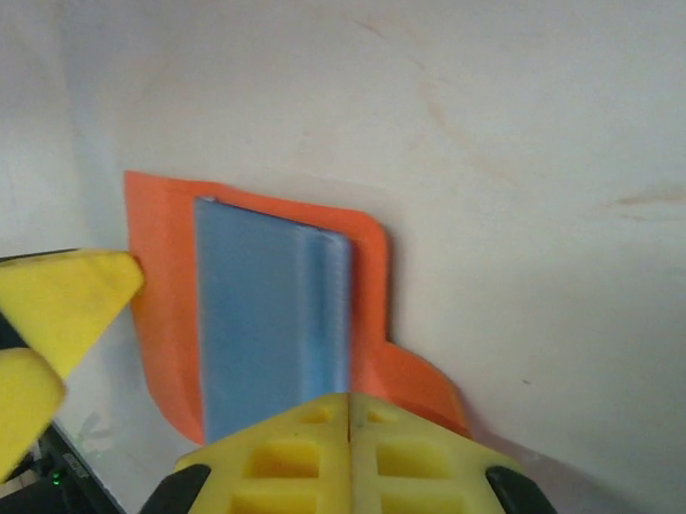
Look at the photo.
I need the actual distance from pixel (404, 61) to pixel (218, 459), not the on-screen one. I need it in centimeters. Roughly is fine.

about 8 cm

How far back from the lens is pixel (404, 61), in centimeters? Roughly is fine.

about 9 cm

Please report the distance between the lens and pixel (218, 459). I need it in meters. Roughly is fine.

about 0.07 m

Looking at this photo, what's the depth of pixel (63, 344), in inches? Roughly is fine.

about 7 in

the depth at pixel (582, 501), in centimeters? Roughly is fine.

about 8 cm

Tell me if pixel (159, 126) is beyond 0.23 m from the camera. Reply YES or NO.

NO

